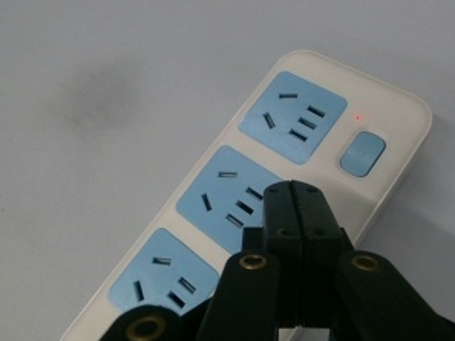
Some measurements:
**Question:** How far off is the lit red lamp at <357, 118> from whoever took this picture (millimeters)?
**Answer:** around 130 millimeters

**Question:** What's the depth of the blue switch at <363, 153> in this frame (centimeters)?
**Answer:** around 12.5 centimeters

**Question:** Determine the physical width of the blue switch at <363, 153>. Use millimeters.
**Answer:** around 11 millimeters

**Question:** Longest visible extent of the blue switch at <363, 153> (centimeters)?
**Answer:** around 1.8 centimeters

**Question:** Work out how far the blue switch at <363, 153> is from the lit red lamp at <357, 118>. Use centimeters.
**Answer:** around 1.5 centimeters

